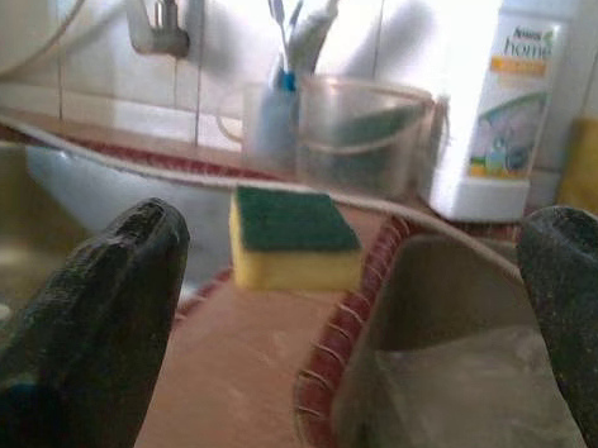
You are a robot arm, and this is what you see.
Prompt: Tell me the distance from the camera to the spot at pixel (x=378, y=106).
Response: approximately 0.39m

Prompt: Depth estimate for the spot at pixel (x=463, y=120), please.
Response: approximately 0.39m

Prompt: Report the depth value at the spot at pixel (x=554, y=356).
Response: approximately 0.09m

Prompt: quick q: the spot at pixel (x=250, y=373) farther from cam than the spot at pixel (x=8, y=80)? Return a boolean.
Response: false

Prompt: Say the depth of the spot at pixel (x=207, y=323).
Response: approximately 0.24m

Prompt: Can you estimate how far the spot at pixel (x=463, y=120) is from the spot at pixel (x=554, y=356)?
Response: approximately 0.32m

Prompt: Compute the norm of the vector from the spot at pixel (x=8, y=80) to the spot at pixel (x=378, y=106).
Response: approximately 0.50m

